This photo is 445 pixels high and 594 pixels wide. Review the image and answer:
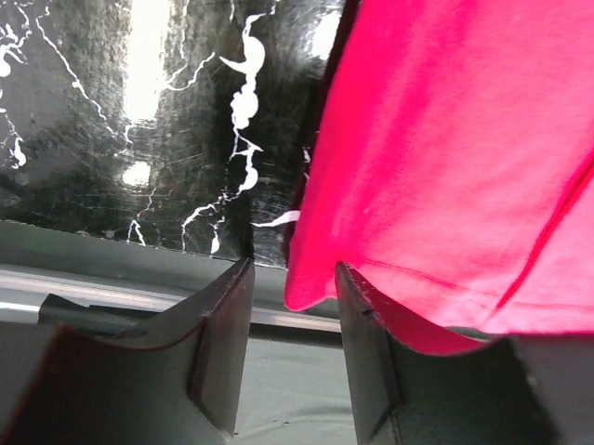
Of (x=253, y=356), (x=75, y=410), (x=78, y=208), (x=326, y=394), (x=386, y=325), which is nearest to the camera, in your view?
(x=75, y=410)

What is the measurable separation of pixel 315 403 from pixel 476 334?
0.320 feet

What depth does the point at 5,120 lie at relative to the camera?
0.12 meters

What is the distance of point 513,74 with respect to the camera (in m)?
0.12

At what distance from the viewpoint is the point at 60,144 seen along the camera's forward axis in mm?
121

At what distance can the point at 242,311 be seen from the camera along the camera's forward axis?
0.13m

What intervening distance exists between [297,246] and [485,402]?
4.08 inches

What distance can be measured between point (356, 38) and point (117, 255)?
0.12 metres

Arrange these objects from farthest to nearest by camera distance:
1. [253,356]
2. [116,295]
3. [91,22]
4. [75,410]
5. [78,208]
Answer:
[253,356] → [116,295] → [78,208] → [91,22] → [75,410]

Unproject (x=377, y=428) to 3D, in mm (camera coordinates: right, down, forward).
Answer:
(19, 49, 84)

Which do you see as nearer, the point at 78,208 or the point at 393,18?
the point at 393,18

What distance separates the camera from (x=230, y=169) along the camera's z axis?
0.13 meters

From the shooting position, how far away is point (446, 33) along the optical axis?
11.2 centimetres

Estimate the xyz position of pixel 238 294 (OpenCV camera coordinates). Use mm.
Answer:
(-19, 23, 118)

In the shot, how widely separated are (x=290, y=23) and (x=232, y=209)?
67mm

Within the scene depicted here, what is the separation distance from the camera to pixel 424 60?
0.12 metres

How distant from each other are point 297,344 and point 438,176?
0.11 m

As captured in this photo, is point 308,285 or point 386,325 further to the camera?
point 308,285

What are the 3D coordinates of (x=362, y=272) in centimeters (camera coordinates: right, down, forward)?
(2.8, 2.2, 15.5)

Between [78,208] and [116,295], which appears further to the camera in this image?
[116,295]

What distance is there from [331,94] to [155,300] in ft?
0.38

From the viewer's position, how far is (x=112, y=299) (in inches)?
6.23

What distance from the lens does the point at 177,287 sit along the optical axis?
15.7 centimetres
